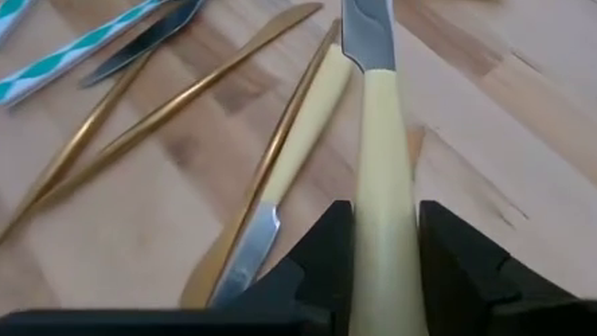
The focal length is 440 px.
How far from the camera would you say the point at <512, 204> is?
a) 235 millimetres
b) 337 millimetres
a

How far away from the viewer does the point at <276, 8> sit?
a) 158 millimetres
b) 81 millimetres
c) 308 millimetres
c

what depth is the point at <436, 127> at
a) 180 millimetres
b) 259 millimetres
b

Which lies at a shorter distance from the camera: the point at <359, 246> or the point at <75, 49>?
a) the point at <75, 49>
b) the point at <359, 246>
b

